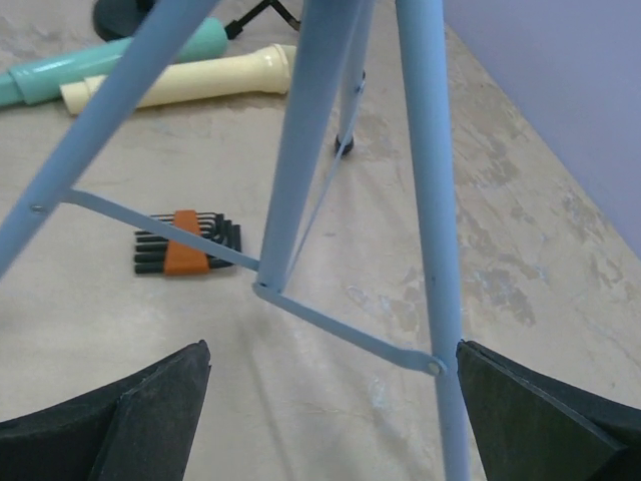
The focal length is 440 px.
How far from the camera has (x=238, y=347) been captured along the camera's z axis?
12.08 inches

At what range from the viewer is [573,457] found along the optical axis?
0.239ft

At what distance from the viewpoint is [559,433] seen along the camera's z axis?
0.254 ft

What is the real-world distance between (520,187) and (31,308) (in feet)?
1.53

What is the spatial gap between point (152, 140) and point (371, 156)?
21.1 centimetres

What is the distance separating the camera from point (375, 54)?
1.902 ft

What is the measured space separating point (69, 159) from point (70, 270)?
0.17m

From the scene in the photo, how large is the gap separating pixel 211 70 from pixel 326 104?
0.29 m

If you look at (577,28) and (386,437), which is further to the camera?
(577,28)

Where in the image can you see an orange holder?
[179, 250]

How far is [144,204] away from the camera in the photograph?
361 millimetres

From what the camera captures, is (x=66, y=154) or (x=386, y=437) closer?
(x=66, y=154)

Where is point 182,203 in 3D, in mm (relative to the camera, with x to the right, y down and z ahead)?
(-115, -30, 369)

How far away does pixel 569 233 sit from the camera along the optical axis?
0.45m

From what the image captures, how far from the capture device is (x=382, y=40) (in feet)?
1.97

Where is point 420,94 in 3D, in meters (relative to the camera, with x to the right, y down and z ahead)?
(0.031, -0.045, 0.135)

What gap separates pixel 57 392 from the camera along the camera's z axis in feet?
0.88

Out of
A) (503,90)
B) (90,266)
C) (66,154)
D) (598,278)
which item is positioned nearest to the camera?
(66,154)
